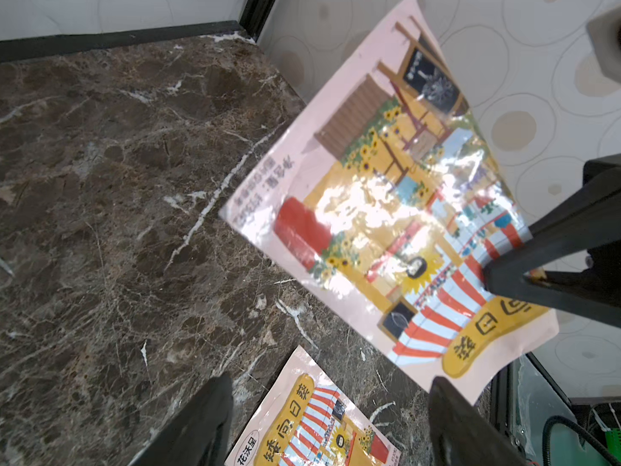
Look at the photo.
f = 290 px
end effector to the marigold packet at <309, 439> axial:
100 millimetres
alignment offset from the tool axis to the marigold packet at <309, 439>:
16 millimetres to the left and 208 millimetres down
